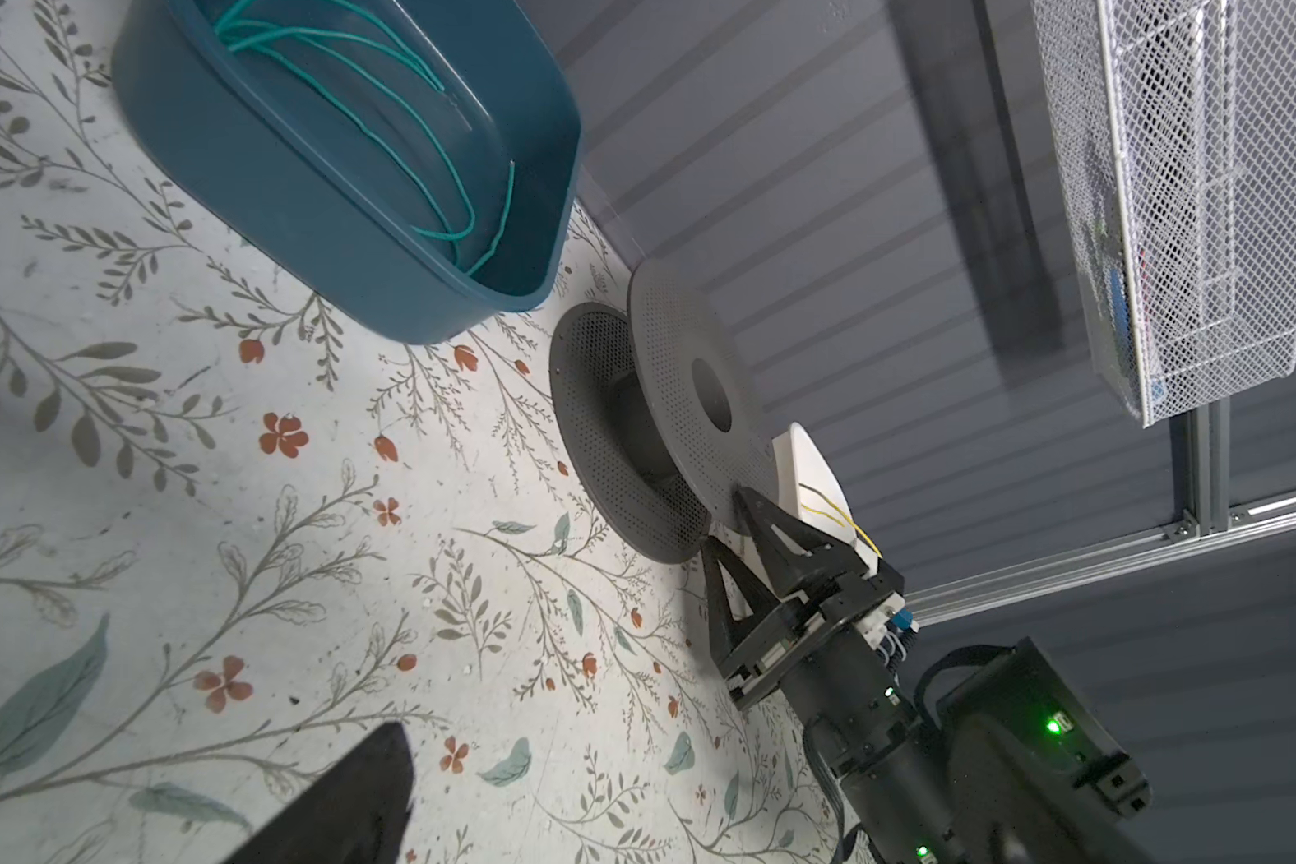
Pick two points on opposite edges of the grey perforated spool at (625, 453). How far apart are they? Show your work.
Actual span: about 18.2 cm
Opposite edges: (566, 313), (672, 563)
Span in the image = sqrt((672 - 566)^2 + (563 - 313)^2) = 272 px
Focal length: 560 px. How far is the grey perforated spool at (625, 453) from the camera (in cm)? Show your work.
Distance from the camera = focal length * actual span / span in the image = 560 * 18.2 / 272 = 37.5 cm
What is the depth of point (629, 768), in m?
0.290
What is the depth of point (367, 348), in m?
0.246
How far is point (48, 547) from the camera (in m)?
0.142
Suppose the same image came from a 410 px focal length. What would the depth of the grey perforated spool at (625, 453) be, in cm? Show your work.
Distance from the camera = focal length * actual span / span in the image = 410 * 18.2 / 272 = 27.4 cm
